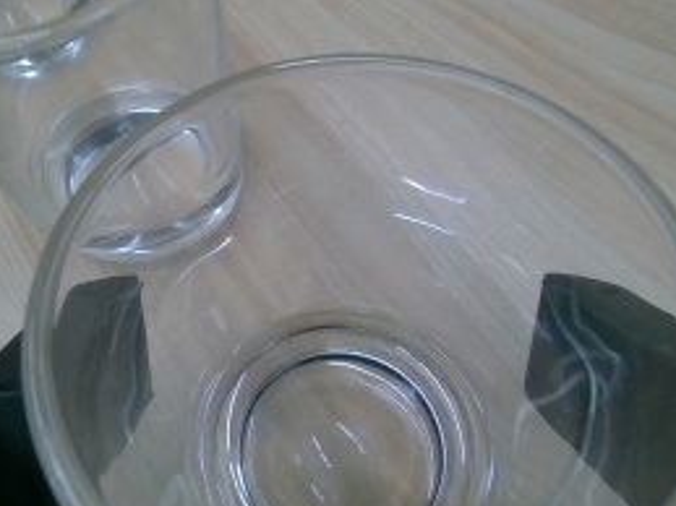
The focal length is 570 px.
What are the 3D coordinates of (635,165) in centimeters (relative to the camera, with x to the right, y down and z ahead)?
(8.9, -2.6, 17.9)

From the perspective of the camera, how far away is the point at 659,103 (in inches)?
7.70

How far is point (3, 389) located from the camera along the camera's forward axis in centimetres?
6.4

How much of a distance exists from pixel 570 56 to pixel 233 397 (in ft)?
0.54

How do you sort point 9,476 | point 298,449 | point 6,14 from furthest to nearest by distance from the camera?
point 6,14, point 298,449, point 9,476

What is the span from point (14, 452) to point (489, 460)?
0.09m

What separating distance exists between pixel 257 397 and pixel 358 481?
31mm

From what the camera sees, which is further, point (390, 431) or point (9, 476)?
point (390, 431)

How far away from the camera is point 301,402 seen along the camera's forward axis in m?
0.13

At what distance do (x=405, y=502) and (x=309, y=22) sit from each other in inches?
6.67

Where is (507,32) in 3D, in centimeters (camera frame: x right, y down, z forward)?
(6.0, -7.9, 21.1)

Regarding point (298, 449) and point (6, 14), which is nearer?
point (298, 449)

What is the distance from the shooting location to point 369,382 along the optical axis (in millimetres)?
136

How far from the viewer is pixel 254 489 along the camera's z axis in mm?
118

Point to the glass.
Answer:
[379,345]

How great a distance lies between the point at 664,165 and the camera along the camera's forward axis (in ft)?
0.60

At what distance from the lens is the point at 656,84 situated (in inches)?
7.85

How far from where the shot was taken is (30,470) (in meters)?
0.07
